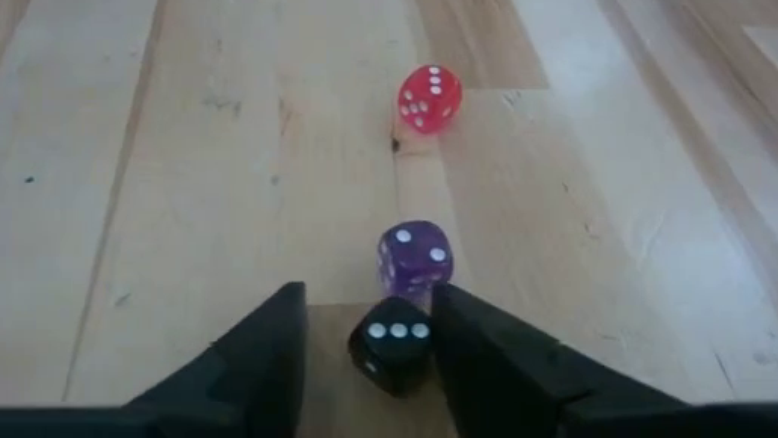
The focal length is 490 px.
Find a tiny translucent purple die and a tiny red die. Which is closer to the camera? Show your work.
Tiny translucent purple die: at (416, 259), depth ≈ 10.7 cm
Tiny red die: at (431, 98), depth ≈ 13.8 cm
Depths: 10.7 < 13.8
Closer to the camera: tiny translucent purple die
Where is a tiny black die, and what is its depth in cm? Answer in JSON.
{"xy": [390, 346], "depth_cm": 9.7}
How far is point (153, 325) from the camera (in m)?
0.11
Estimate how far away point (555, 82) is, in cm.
16.2
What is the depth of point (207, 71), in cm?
15.4
